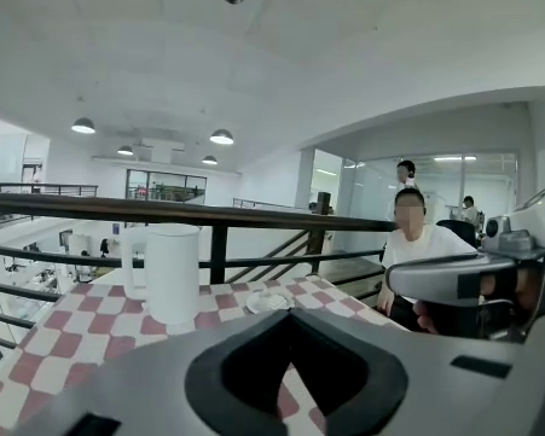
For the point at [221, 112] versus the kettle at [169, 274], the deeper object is the point at [221, 112].
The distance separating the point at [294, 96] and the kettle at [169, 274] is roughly 3.8 m.
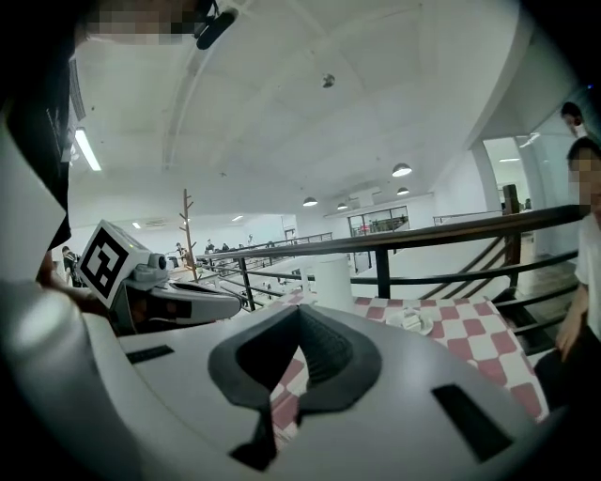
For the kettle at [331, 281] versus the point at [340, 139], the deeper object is the point at [340, 139].
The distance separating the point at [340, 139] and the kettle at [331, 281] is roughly 4.0 m.
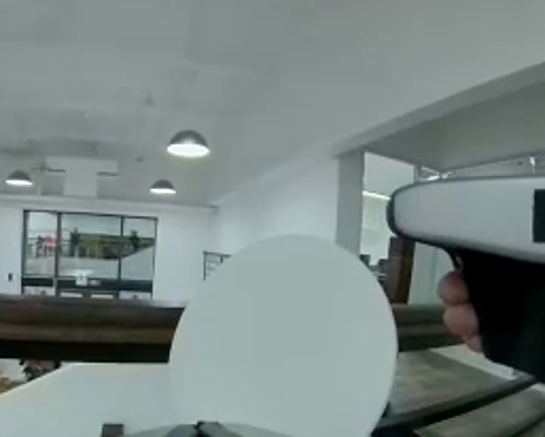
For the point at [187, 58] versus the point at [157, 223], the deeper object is the point at [157, 223].
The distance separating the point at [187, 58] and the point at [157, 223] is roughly 3.2 m.
